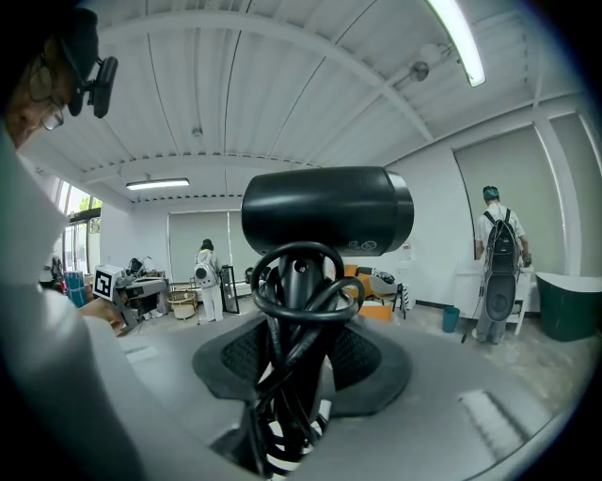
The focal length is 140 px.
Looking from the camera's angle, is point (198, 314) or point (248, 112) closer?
point (248, 112)

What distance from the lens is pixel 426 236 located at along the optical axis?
1.941 metres

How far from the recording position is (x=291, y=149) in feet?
6.891

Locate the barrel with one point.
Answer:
[328,210]

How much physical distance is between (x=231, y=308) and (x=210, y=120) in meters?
3.393

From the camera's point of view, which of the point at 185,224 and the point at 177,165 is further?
the point at 185,224

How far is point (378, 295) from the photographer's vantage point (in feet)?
6.292

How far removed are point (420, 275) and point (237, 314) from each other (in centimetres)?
367.9

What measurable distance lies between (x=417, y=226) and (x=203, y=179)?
4.236 m

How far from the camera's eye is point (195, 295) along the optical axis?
9.426 ft

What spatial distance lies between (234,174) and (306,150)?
60.05 inches

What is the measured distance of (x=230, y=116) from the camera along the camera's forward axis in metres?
1.260

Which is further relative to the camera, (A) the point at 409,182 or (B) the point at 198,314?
(B) the point at 198,314

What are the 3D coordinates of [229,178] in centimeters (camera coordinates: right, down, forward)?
(-156.8, -135.7, 277.8)

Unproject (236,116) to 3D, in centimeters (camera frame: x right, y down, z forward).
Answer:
(-76.6, -146.9, 126.6)

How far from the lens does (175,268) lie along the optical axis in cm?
317.9

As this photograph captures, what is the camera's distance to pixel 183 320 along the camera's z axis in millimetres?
2259

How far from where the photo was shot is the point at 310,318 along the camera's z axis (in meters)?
0.067
